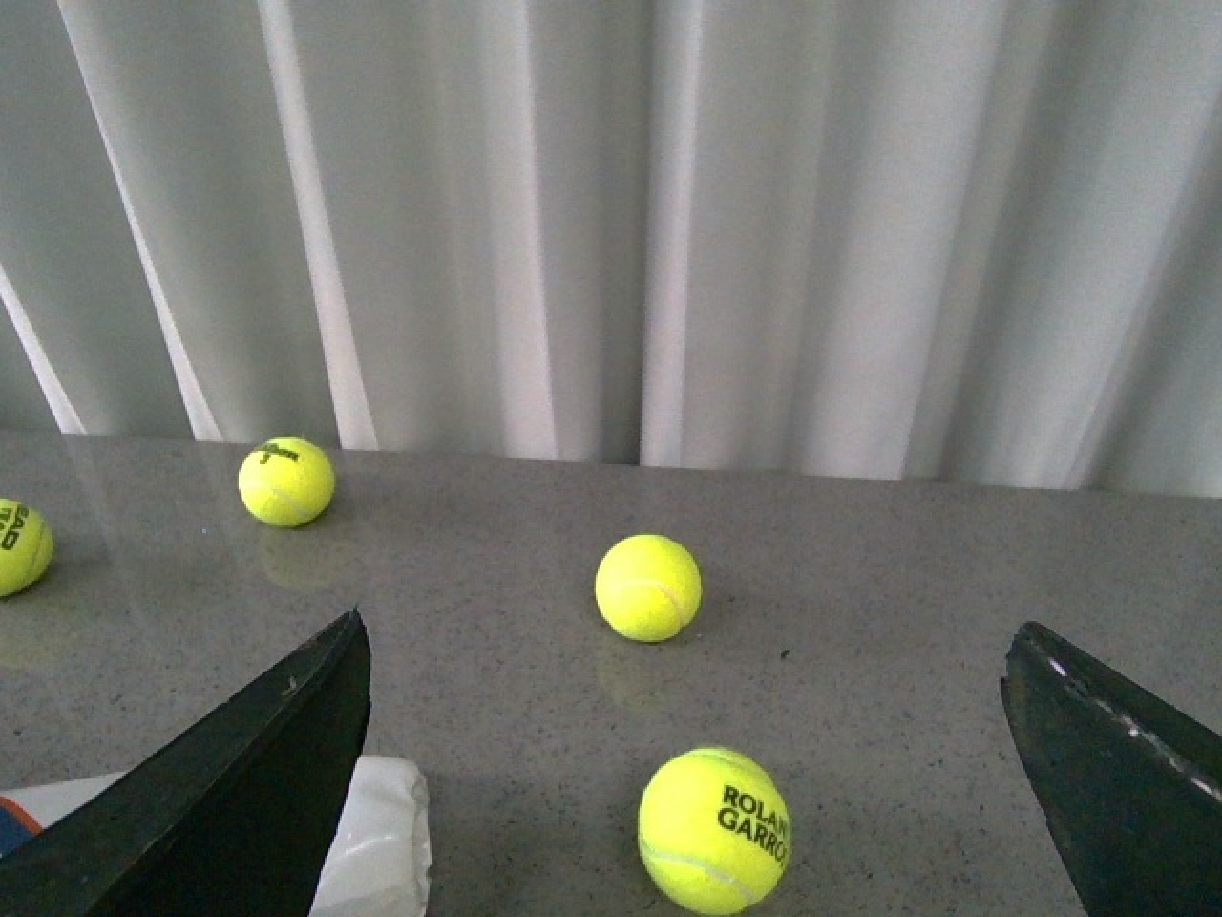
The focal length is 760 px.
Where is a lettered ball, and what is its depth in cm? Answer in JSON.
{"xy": [711, 828], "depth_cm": 31.8}
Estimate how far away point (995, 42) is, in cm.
48.6
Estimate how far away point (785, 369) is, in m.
0.672
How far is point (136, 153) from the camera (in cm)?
56.8
